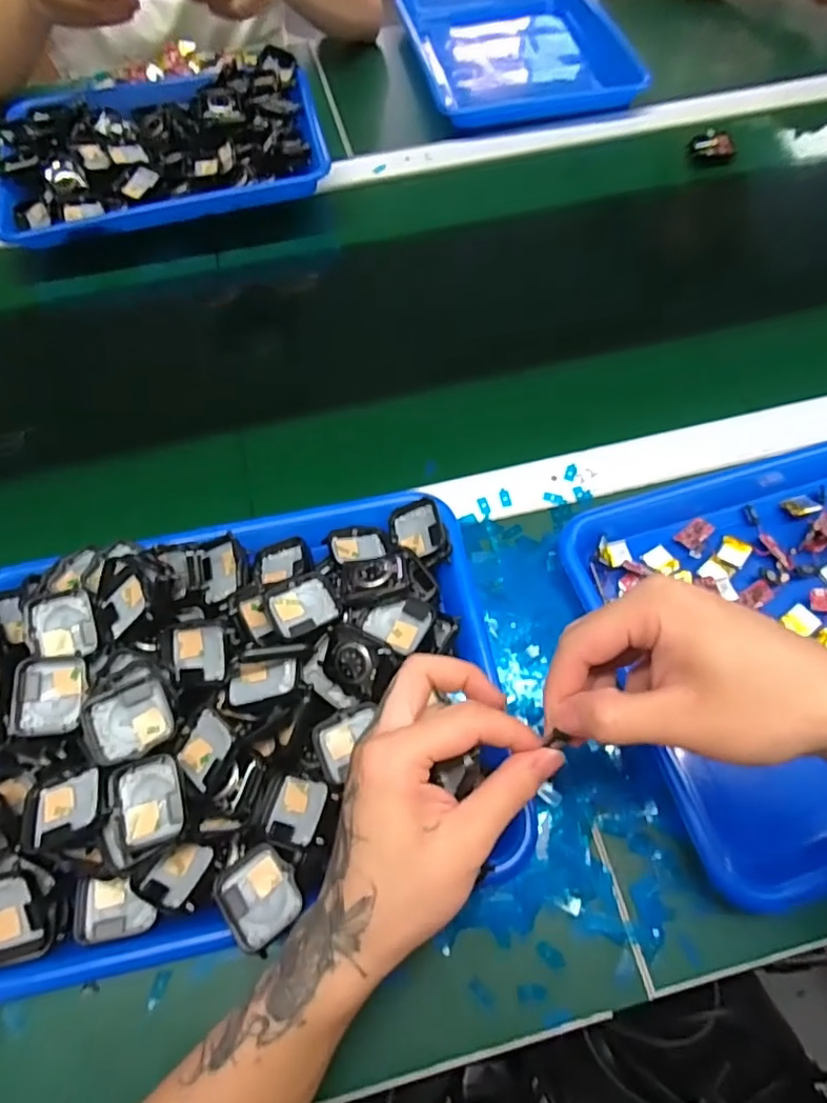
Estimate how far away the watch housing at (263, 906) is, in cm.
31.4
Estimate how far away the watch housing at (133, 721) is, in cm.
32.5
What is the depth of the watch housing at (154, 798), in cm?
31.5
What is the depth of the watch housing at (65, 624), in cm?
37.0
